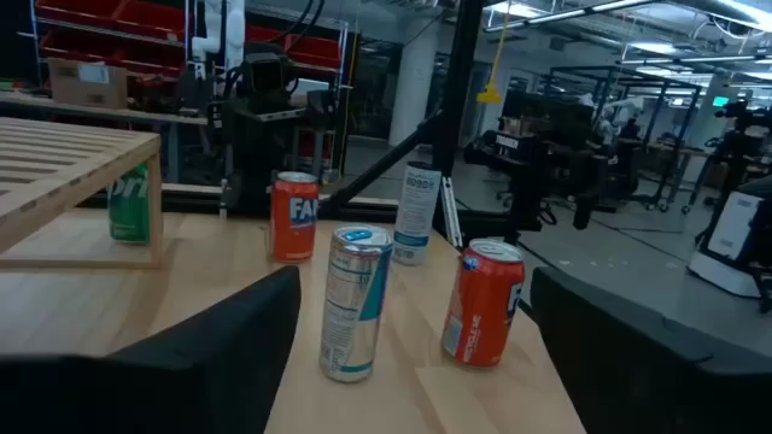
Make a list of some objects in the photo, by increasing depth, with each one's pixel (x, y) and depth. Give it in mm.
1. wooden slatted rack: [47, 169], 266 mm
2. silver blue can: [360, 256], 316 mm
3. orange soda can: [491, 274], 367 mm
4. green soda can: [128, 200], 522 mm
5. orange soda can: [294, 195], 528 mm
6. cardboard box: [72, 82], 2559 mm
7. red storage bin: [80, 46], 3326 mm
8. red storage bin: [164, 22], 3413 mm
9. red storage bin: [142, 57], 3419 mm
10. red storage bin: [314, 51], 3932 mm

